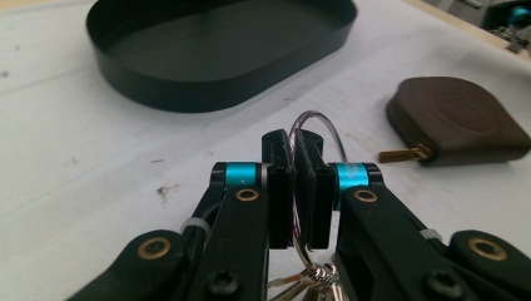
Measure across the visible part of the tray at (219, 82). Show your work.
Actual size ~ 21.4 cm
Edges: (95, 56), (327, 56)
Size in the image = 327 - 95 = 232 px
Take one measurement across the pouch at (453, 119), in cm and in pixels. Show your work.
Actual size ~ 10.6 cm
Edges: (390, 124), (510, 115)
Size in the image = sqrt((510 - 390)**2 + (124 - 115)**2) = 120 px
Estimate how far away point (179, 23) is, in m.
0.28
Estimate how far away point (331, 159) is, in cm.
20.2
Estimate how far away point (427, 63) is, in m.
0.33
